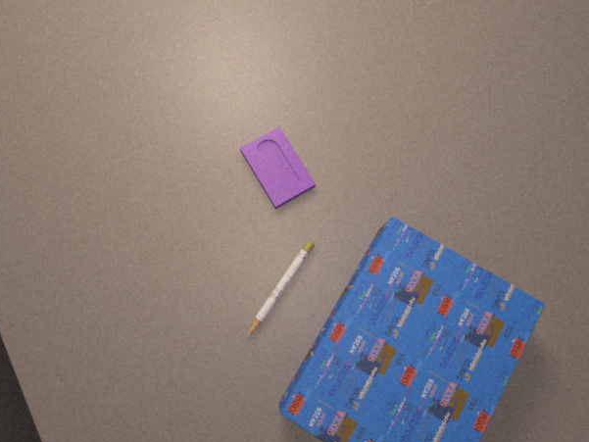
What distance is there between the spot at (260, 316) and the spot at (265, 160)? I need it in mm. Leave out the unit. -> 182
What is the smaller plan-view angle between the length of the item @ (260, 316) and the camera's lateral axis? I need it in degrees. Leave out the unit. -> 56
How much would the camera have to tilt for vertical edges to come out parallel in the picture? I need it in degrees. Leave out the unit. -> 76
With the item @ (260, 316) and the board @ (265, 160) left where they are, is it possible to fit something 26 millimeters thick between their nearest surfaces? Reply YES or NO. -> YES
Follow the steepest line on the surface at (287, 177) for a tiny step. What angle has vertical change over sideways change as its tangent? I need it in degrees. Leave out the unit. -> 0
